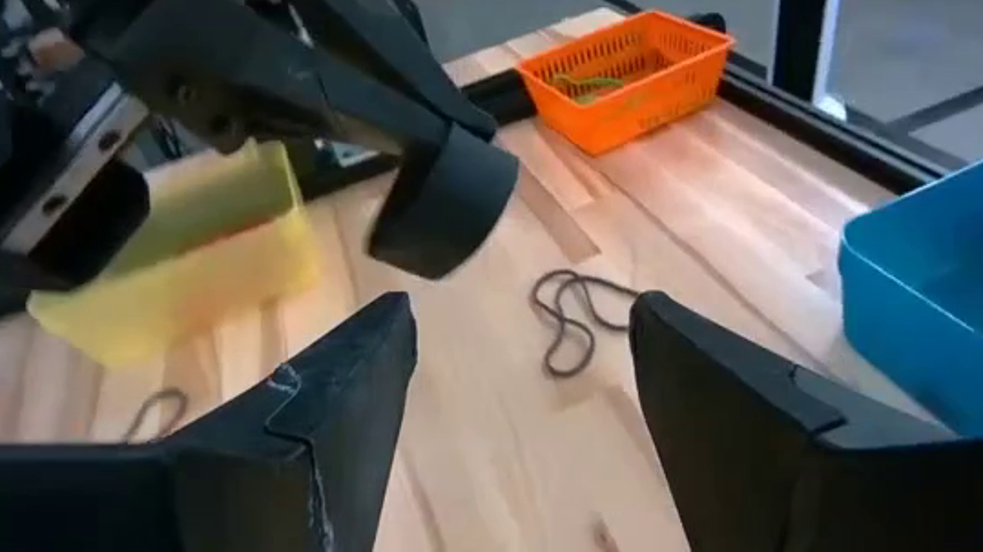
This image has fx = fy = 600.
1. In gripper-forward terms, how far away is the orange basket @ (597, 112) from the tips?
0.360 m more.
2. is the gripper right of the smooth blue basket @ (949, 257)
no
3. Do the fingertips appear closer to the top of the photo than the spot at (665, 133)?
No.
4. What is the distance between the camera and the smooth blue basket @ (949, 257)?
Depth: 0.324 m.
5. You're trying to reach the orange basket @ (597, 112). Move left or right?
The answer is right.
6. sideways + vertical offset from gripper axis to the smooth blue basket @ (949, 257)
It's 0.250 m right and 0.078 m down in the gripper's frame.
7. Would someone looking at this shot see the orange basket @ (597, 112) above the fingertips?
Yes.
